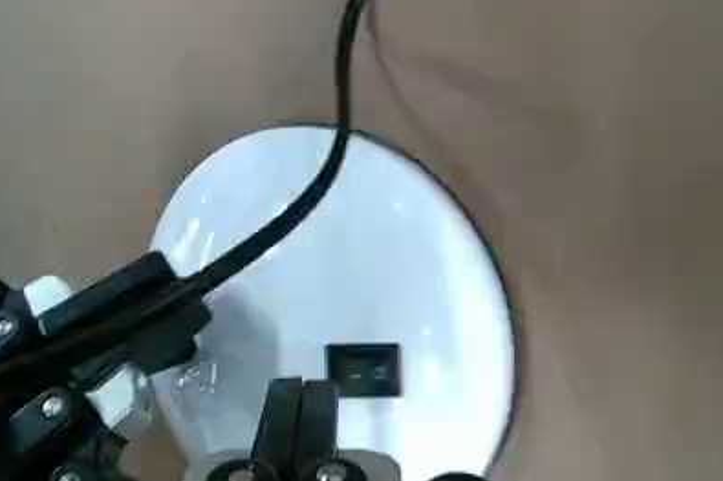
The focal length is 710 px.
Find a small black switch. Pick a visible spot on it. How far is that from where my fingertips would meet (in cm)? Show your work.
Where the fingertips would meet: at (309, 410), depth ~ 15.6 cm
Small black switch: at (365, 368), depth ~ 21.1 cm
Ahead = object depth - fingertip depth = 21.1 - 15.6 = 5.5 cm
Right of the fingertips ~ 1.4 cm
Down from the fingertips ~ 0.7 cm
Total distance = sqrt(ahead**2 + right**2 + down**2) = sqrt(5.5**2 + 1.4**2 + 0.7**2) = 5.7 cm
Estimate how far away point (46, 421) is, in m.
0.167
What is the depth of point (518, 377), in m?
0.201
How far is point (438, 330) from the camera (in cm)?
20.2
